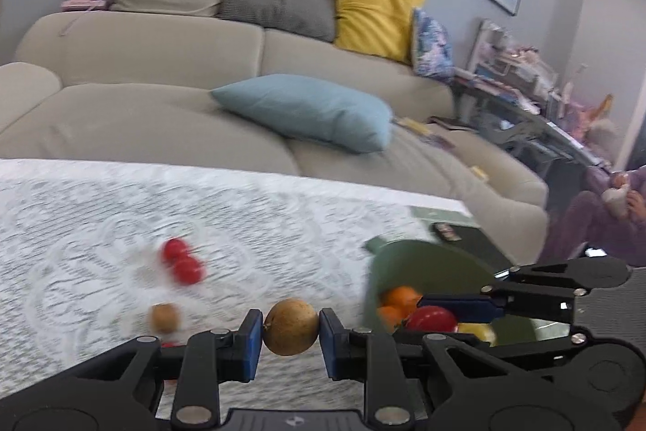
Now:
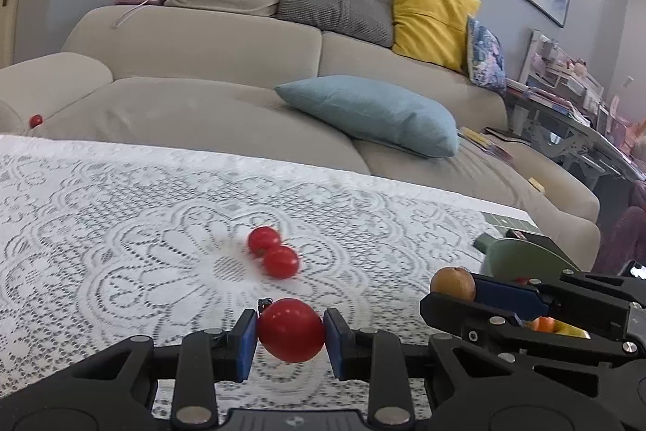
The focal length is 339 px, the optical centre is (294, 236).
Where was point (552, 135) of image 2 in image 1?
[502, 122]
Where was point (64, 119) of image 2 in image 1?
[12, 136]
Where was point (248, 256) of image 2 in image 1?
[161, 265]
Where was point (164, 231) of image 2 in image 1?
[93, 246]
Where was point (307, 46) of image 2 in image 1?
[248, 45]
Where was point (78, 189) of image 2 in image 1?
[23, 209]
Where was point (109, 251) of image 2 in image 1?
[48, 267]
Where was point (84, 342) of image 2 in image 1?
[29, 347]
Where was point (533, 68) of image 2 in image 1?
[482, 57]
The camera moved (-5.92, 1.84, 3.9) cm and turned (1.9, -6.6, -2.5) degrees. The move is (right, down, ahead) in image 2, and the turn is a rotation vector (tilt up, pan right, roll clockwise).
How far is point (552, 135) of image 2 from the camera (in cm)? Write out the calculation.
Match in image 1: (502, 122)
Lens distortion: too large to triangulate
Estimated depth ≈ 122.1 cm
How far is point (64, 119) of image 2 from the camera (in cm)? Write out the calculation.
Match in image 1: (12, 136)
Lens distortion: too large to triangulate
Estimated depth ≈ 54.7 cm
